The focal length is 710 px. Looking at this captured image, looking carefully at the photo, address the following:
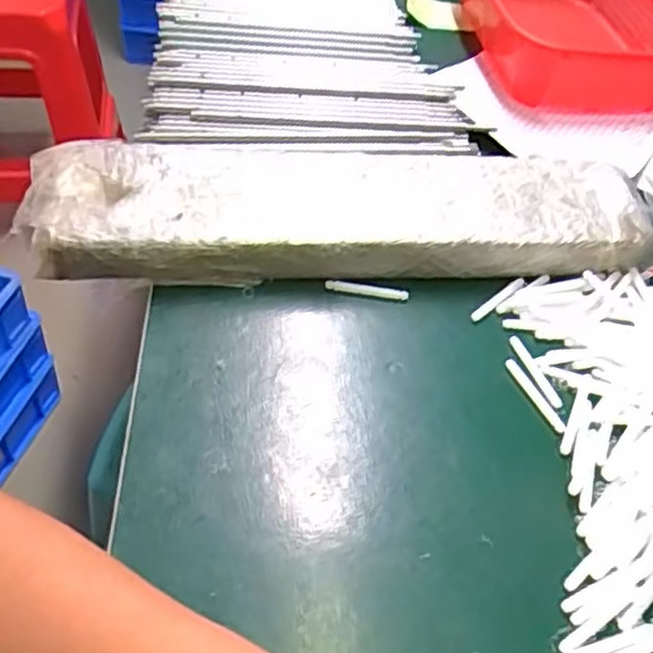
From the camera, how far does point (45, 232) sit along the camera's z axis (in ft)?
1.48

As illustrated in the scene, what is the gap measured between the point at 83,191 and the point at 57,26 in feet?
3.02

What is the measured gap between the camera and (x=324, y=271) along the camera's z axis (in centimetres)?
50.0

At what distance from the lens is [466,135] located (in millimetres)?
595

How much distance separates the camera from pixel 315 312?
0.50 metres

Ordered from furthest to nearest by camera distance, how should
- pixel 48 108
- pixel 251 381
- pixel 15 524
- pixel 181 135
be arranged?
pixel 48 108, pixel 181 135, pixel 251 381, pixel 15 524

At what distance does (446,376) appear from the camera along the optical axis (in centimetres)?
47.0

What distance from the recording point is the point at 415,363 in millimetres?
472

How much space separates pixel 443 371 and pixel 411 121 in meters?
0.23

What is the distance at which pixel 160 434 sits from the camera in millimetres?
414

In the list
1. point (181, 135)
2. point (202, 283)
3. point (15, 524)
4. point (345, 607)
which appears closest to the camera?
point (15, 524)

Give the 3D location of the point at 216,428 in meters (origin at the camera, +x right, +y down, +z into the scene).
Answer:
(-0.065, 0.060, 0.420)

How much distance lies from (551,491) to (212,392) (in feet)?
0.69

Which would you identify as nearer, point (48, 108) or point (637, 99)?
point (637, 99)

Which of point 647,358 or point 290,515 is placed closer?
point 290,515

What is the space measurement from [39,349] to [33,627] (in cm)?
95.7

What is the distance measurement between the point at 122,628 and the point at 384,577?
0.15 meters

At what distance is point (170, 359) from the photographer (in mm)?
448

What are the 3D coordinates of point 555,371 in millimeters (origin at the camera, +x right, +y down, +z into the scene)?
(153, 30, 474)

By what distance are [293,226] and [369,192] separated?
0.229 feet

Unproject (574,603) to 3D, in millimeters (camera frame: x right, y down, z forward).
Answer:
(130, 145, 370)

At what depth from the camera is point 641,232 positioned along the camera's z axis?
1.724 feet

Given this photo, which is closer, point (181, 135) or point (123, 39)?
point (181, 135)
